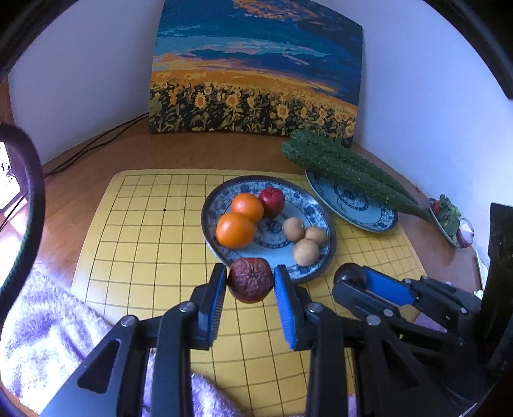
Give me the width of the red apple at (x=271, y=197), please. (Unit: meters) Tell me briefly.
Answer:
Roughly 0.025 meters.
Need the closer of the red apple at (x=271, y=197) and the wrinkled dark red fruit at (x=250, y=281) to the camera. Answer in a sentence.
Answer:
It looks like the wrinkled dark red fruit is nearer.
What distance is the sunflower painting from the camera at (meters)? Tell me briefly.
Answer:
Roughly 0.313 meters.
